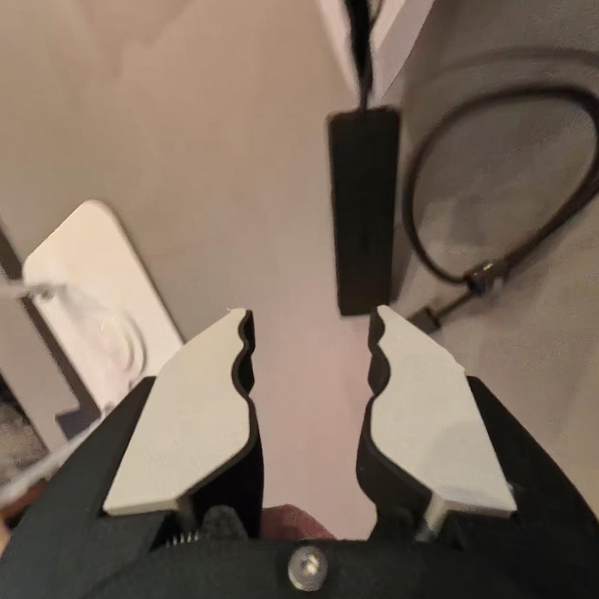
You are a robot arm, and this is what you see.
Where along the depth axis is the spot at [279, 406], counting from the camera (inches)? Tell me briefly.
10.7 in.
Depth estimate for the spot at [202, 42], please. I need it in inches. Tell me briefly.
About 8.8 in from the camera.
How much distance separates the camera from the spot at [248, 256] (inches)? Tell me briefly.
Estimated at 9.8 in.
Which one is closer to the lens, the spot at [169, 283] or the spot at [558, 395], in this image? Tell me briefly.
That would be the spot at [558, 395].
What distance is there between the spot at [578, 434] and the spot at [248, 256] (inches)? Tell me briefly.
Roughly 9.4 in.
